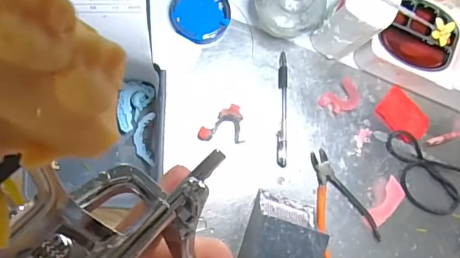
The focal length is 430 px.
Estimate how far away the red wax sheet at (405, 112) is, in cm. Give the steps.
Edges: (383, 96), (424, 136)
Real size ≈ 8.2 cm
Apparent size = √((424 − 383)² + (136 − 96)²) = 57 px
Depth = focal length × real size / apparent size = 430 × 8.2 / 57 = 61.9 cm
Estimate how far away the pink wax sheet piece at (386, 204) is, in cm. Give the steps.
Edges: (368, 211), (402, 188)
Real size ≈ 5.8 cm
Apparent size = √((402 − 368)² + (211 − 188)²) = 41 px
Depth = focal length × real size / apparent size = 430 × 5.8 / 41 = 60.8 cm
